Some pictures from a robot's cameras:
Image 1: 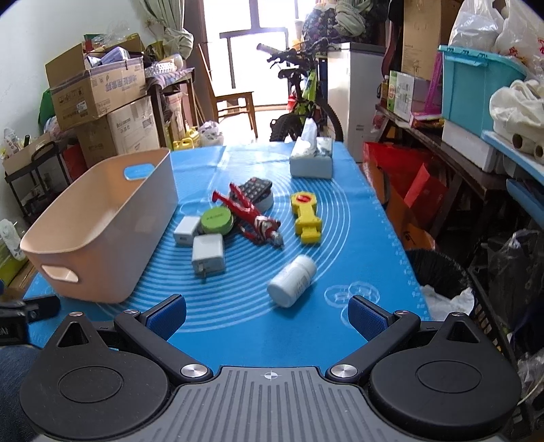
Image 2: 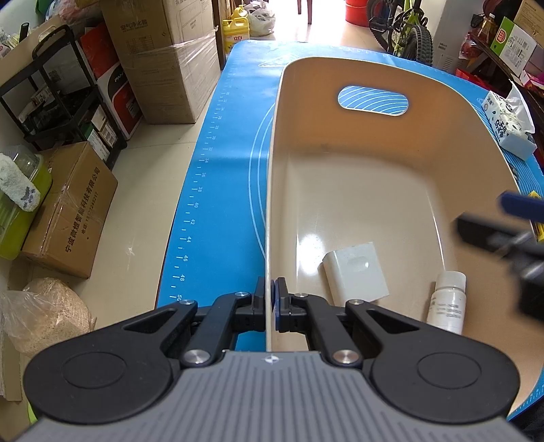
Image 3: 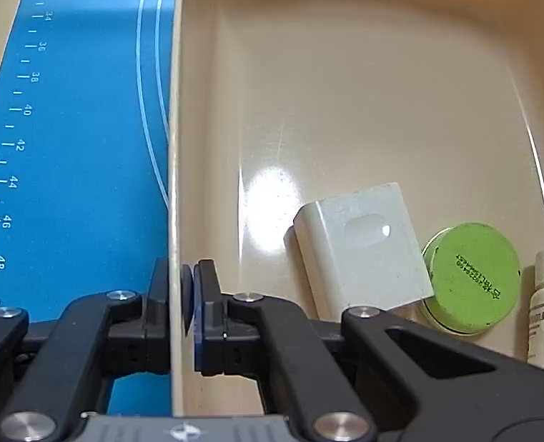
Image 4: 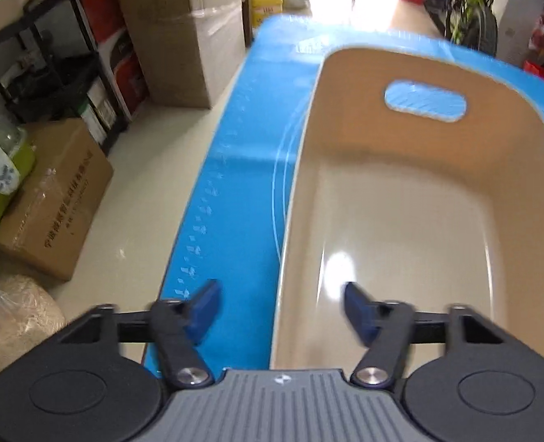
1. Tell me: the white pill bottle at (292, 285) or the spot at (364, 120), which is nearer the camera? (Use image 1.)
The white pill bottle at (292, 285), by the look of it.
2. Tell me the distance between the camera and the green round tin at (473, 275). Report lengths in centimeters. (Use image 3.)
Looks like 21.8cm.
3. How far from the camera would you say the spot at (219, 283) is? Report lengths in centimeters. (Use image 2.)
Around 22.0cm.
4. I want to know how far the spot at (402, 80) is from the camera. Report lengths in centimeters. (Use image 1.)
Close to 83.4cm.
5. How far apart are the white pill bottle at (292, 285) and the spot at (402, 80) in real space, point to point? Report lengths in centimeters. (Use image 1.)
About 107.4cm apart.
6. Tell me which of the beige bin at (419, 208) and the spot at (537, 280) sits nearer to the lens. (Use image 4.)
the spot at (537, 280)
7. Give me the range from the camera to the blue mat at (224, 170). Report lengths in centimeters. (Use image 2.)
I'd say 27.6cm.
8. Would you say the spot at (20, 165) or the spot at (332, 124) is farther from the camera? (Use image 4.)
The spot at (20, 165) is farther.
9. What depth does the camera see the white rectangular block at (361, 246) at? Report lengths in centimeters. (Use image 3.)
Approximately 20.3cm.
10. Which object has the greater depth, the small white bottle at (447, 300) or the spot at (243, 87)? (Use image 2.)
The spot at (243, 87), I'd say.
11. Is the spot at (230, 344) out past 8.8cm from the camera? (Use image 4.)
yes
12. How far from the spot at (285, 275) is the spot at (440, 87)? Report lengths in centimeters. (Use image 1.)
Roughly 93.8cm.
